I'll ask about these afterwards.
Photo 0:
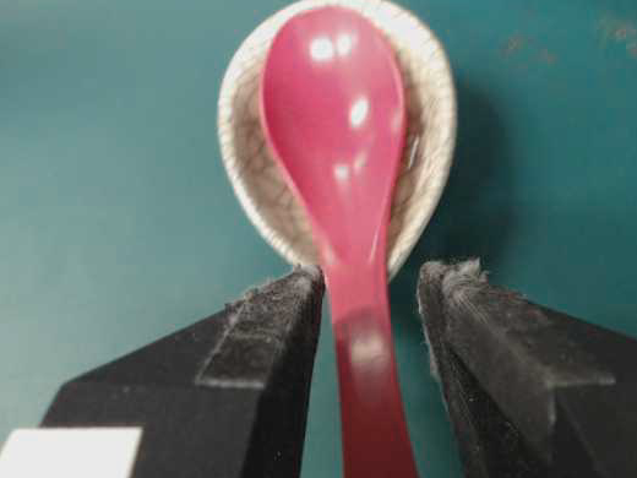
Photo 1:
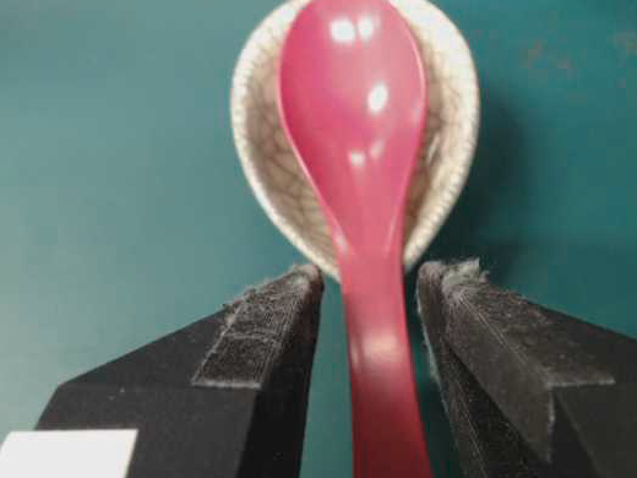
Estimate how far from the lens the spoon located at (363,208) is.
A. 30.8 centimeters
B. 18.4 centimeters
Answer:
B.
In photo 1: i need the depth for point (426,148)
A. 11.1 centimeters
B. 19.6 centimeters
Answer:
B.
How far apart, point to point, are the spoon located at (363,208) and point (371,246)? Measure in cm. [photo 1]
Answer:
1.1 centimeters
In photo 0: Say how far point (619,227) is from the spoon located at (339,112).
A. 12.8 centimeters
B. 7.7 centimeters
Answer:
B.
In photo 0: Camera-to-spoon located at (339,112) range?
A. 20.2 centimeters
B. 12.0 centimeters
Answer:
A.
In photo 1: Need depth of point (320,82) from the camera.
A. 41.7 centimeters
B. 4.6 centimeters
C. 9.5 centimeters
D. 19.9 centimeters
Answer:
D.
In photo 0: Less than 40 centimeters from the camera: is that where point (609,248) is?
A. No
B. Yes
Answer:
B.
